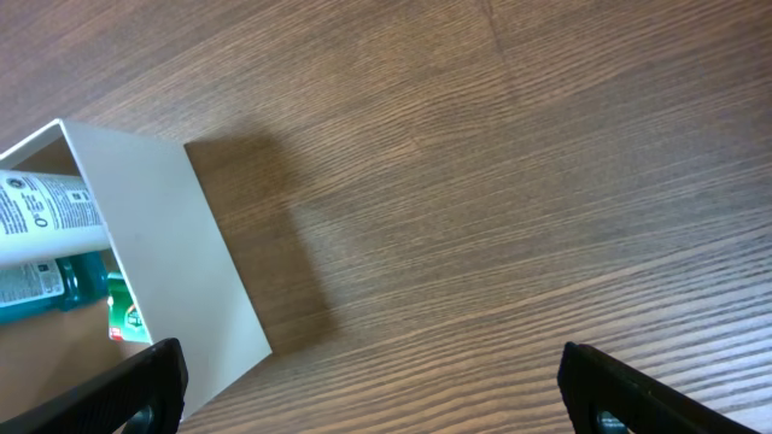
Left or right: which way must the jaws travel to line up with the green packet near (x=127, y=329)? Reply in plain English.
To bring the tool in line with the green packet near (x=127, y=329), nudge it left.
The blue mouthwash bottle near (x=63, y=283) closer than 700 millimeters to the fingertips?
Yes.
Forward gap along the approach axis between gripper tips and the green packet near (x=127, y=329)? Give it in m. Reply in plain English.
Depth-wise, along the approach, the green packet near (x=127, y=329) lies in front of the fingers by 0.166 meters.
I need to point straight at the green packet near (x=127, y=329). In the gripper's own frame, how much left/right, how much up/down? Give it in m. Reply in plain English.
In gripper coordinates, pointing the fingers straight at the green packet near (x=127, y=329) calls for a shift of 0.201 meters to the left and 0.136 meters down.
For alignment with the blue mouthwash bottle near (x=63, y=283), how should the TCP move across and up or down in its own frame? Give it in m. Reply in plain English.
The sideways and vertical offset from the gripper's axis to the blue mouthwash bottle near (x=63, y=283) is 0.246 meters to the left and 0.100 meters down.
